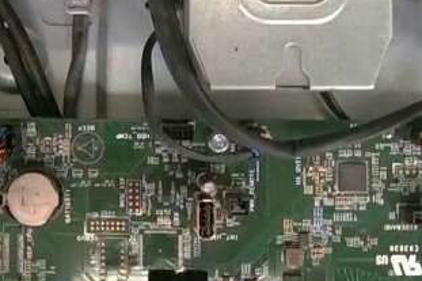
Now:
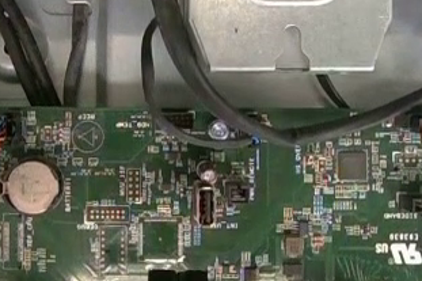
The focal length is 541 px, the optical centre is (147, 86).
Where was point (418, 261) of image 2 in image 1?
[418, 272]
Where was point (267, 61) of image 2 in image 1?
[268, 80]
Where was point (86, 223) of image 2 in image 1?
[86, 234]
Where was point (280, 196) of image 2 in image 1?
[279, 207]
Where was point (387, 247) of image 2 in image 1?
[387, 259]
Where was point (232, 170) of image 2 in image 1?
[232, 181]
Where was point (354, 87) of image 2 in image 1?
[355, 98]
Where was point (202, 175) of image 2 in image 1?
[202, 187]
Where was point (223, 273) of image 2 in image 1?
out of view
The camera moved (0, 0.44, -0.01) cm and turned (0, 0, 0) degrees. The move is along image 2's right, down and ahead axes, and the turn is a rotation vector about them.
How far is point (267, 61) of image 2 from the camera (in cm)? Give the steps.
Match in image 1: (268, 80)
Lens distortion: small
Without the rotation = (268, 80) rotated by (0, 0, 0) degrees = (268, 80)
Shift in y = 80 - 61 = 19 px
Pixels from centre = 80 - 86 = -6 px
Depth = (focal length × move down - pixels from centre × move ahead) / shift = (541 × 0.44 - (-6) × (-0.01)) / 19 = (238.04 - 0.06) / 19 = 237.98 / 19 = 12.5 cm
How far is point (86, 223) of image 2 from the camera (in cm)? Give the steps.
Match in image 1: (86, 234)
Lens distortion: small
Without the rotation = (86, 234) rotated by (0, 0, 0) degrees = (86, 234)
Shift in y = 234 - 223 = 11 px
Pixels from centre = 234 - 86 = 148 px
Depth = (focal length × move down - pixels from centre × move ahead) / shift = (541 × 0.44 - 148 × (-0.01)) / 11 = (238.04 - (-1.48)) / 11 = 239.52 / 11 = 21.8 cm
